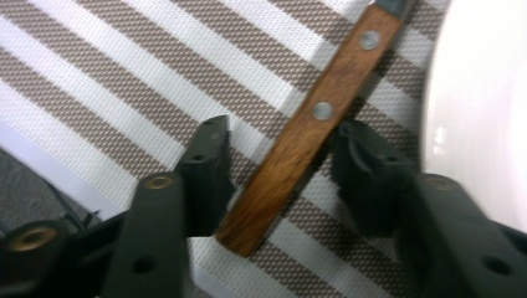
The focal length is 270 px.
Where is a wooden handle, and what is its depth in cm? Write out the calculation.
Location: (311, 124)
Opposite edges: (291, 119), (324, 141)
Span in the image = √((324 − 291)² + (141 − 119)²) = 40 px
Real span ≈ 1.4 cm
Depth = focal length × real span / span in the image = 270 × 1.4 / 40 = 9.4 cm
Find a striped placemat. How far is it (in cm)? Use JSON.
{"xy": [112, 80], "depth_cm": 11.2}
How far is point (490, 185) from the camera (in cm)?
8.8
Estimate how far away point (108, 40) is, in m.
0.112
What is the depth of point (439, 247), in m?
0.053
